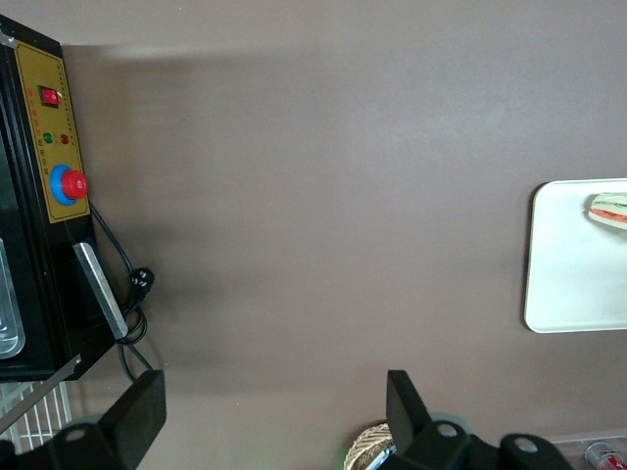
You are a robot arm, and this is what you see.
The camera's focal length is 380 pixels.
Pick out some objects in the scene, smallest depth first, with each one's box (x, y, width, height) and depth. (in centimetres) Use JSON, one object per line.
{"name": "black toaster oven", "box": [0, 16, 127, 365], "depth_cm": 48.1}
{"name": "white tray", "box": [525, 179, 102, 154], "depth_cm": 63.5}
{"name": "metal wire rack", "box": [0, 355, 80, 99], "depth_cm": 63.5}
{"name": "wicker basket", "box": [344, 423, 49, 47], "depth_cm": 64.8}

